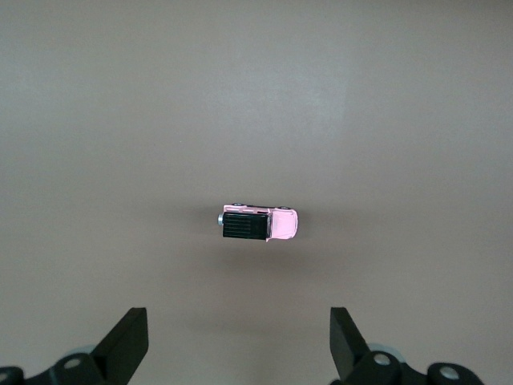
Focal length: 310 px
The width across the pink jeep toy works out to 0.052 m.
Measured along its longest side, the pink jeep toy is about 0.130 m.
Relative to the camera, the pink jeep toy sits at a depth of 0.493 m.
